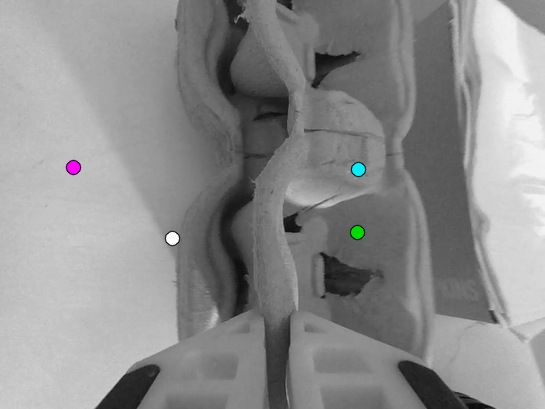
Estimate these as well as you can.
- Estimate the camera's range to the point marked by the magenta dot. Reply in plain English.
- The camera is 16.8 centimetres from the point marked by the magenta dot.
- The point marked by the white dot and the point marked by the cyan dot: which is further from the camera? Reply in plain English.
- The point marked by the white dot lies farther out.
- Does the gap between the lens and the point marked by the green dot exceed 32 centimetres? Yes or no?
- No
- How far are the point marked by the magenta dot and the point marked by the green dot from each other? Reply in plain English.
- Estimated: 14.2 centimetres.
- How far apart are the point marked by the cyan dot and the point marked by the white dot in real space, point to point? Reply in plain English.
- About 10.8 centimetres, straight-line.
